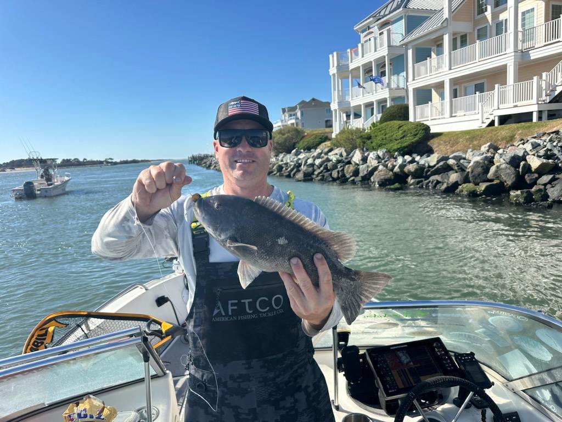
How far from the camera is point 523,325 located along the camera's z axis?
141 inches

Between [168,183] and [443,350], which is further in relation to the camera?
[443,350]

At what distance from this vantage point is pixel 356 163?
34688 millimetres

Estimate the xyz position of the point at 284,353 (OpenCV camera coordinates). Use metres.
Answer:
(0.03, 1.01, 2.56)

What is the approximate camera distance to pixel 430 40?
3503 centimetres

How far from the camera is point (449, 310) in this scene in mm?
3869

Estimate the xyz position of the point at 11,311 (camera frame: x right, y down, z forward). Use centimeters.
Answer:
(-813, 303, 1088)

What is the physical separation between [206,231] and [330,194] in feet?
84.8

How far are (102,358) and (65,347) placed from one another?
14.7 inches

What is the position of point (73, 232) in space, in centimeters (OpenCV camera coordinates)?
(-1241, 130, 2158)

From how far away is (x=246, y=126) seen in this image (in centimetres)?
279

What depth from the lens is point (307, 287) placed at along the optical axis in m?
2.27

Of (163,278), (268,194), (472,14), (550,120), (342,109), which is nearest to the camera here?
(268,194)

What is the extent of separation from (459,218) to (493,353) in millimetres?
14201

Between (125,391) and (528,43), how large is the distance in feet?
106

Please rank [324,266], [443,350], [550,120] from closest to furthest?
1. [324,266]
2. [443,350]
3. [550,120]

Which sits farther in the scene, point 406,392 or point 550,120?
point 550,120

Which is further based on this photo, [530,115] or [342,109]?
[342,109]

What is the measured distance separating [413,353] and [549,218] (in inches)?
608

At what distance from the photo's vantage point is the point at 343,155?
38.0 metres

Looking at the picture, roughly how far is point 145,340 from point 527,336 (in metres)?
3.58

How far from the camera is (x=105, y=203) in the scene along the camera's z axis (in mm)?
36000

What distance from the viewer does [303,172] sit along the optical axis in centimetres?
3984
